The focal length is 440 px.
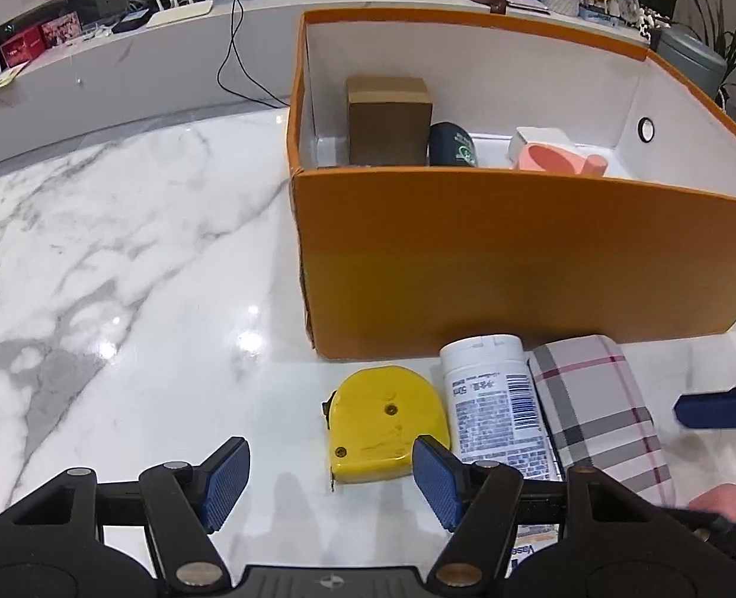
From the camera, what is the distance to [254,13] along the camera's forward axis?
0.995 m

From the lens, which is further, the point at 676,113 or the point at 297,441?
the point at 676,113

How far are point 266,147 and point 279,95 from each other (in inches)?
39.53

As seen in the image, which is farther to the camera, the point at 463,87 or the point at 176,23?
the point at 176,23

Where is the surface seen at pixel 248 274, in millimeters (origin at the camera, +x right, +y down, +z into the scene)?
(-71, -16, 259)

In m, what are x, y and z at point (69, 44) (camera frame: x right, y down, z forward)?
(-0.953, -0.885, 1.041)

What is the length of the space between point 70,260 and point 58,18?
148.1 cm

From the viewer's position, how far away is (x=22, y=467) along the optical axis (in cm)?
17.5

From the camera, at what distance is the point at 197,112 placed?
3.881ft

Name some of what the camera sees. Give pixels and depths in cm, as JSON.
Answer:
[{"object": "orange box", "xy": [536, 258], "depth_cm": 16.8}, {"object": "marble table", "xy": [104, 275], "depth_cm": 26.0}, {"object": "plaid case", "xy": [598, 412], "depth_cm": 18.4}, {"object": "dark container", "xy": [454, 144], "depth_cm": 28.4}, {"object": "yellow tape measure", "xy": [384, 426], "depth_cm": 18.2}, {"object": "brown carton", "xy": [389, 120], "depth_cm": 28.9}]

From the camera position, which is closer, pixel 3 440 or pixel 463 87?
pixel 3 440

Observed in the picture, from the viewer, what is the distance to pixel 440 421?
7.24 inches

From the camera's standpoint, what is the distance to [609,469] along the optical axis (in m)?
0.166

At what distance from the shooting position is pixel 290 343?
0.753 ft

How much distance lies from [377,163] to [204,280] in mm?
151

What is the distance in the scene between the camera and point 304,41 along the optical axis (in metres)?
0.250

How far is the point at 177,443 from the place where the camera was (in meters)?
0.193

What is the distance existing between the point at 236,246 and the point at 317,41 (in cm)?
15.9
